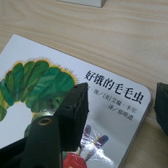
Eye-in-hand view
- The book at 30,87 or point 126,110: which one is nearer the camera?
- point 126,110
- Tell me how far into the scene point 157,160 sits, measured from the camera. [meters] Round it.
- about 0.10 meters
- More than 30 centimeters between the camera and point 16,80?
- no
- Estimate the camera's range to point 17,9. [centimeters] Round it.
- about 25 centimeters
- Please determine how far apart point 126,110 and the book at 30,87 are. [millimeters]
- about 103 millimeters
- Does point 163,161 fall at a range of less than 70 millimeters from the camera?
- no
